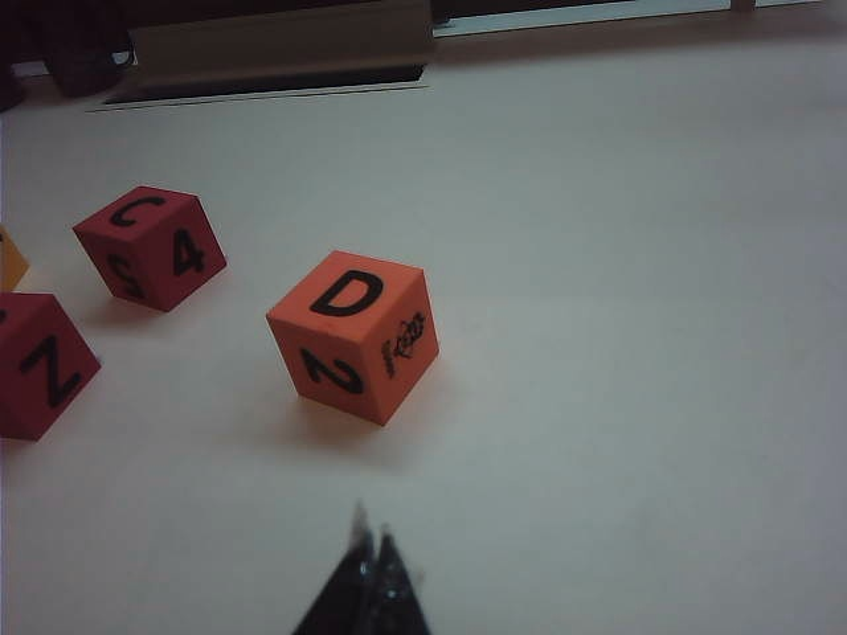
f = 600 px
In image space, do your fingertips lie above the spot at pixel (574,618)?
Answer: yes
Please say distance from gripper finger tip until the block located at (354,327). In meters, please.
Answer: 0.150
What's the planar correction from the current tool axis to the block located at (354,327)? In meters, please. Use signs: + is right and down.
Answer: -0.025, 0.048
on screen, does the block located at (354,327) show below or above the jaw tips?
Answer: above
